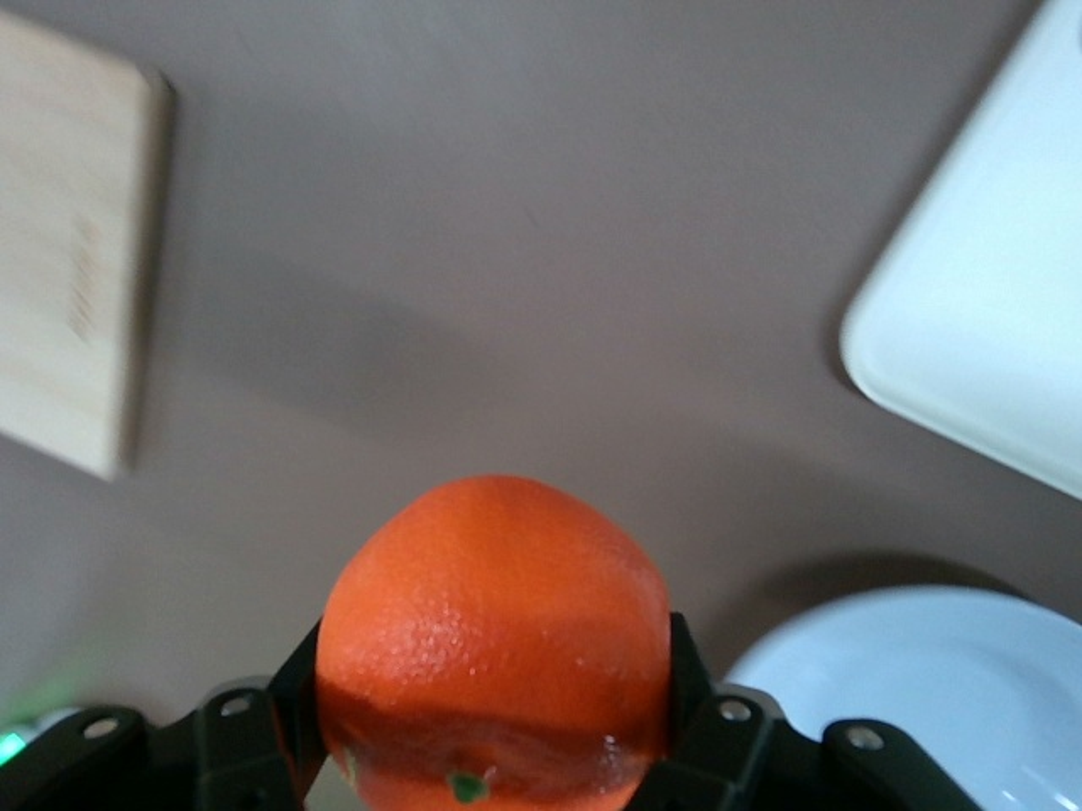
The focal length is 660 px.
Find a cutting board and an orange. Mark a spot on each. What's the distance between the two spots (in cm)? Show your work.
Cutting board: pixel (85, 114), depth ≈ 33.5 cm
Orange: pixel (494, 649), depth ≈ 11.8 cm
Offset across the image ≈ 30.2 cm
Depth offset = 33.5 − 11.8 = 21.7 cm
Distance = √(offset across the image² + depth offset²) = √(30.2² + 21.7²) = 37.2 cm
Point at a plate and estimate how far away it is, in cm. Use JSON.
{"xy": [971, 668], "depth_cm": 34.2}
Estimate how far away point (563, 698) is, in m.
0.118
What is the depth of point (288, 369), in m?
0.372
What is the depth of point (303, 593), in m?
0.424
